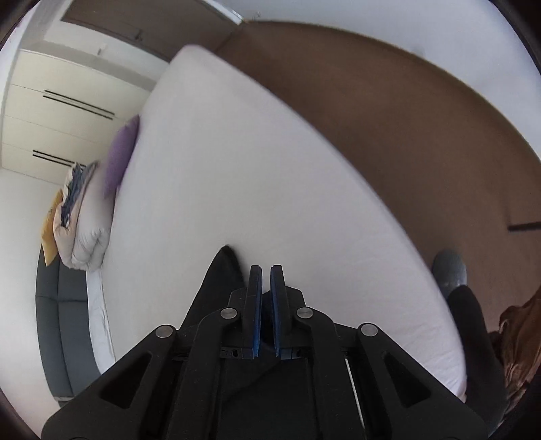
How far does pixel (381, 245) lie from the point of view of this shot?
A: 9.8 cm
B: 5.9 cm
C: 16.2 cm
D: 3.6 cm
C: 16.2 cm

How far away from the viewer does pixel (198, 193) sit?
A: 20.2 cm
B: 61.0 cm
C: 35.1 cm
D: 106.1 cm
C: 35.1 cm

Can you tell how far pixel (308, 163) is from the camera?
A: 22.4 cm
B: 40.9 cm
A: 22.4 cm

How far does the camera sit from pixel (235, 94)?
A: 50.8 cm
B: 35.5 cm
B: 35.5 cm

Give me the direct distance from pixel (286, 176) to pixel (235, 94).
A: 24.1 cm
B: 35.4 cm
A: 24.1 cm

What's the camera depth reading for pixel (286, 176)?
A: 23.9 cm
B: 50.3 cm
A: 23.9 cm

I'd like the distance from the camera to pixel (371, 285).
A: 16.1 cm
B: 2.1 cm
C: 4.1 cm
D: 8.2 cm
A: 16.1 cm

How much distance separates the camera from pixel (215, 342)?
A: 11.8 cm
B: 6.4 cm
B: 6.4 cm

